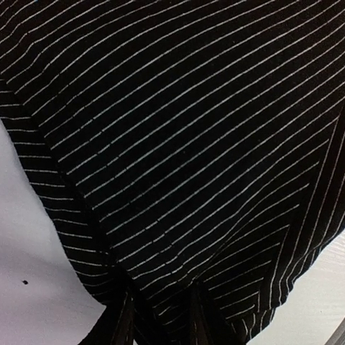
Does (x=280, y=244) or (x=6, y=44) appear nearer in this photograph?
(x=6, y=44)

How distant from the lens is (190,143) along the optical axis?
3.09 inches

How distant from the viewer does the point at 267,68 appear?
78mm

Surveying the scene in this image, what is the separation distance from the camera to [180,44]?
7.3cm

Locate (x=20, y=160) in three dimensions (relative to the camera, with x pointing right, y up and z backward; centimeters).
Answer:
(-5.5, 0.4, -7.7)

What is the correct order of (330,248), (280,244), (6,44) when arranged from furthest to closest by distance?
(330,248) → (280,244) → (6,44)

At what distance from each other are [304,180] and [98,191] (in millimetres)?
75

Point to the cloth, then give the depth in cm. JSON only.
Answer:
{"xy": [190, 144], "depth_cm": 7.8}

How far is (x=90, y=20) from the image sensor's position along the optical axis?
68 mm

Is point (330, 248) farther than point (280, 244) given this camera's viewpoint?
Yes

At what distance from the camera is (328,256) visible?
0.371 feet

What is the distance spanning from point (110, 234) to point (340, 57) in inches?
4.63

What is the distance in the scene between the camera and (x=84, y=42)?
0.225 feet

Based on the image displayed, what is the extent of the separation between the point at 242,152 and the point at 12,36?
92mm

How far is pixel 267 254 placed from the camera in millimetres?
86

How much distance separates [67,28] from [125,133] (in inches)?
1.65

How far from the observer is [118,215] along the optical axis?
0.078 metres

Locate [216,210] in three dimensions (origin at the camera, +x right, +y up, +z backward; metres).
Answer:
(0.015, -0.013, -0.082)
